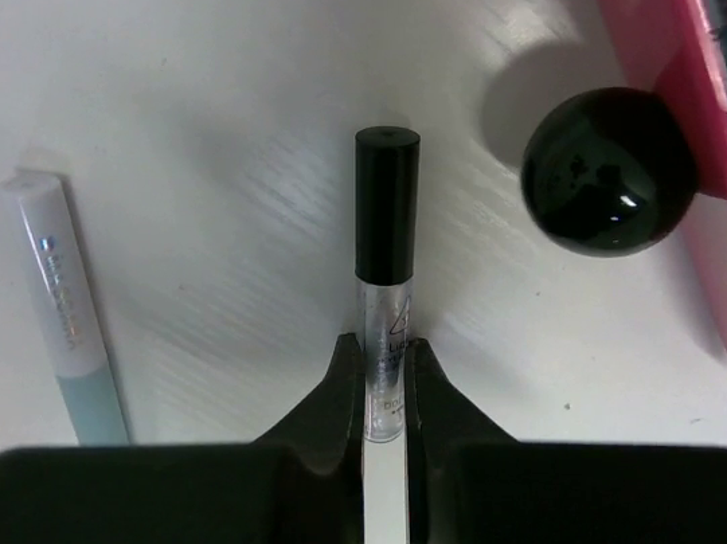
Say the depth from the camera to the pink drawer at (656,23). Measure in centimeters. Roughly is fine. 8
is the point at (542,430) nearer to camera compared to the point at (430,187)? nope
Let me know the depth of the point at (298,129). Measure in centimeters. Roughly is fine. 12
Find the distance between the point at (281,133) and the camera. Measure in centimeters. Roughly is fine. 12
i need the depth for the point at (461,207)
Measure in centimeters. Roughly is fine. 12
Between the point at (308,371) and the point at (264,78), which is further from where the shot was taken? point at (308,371)
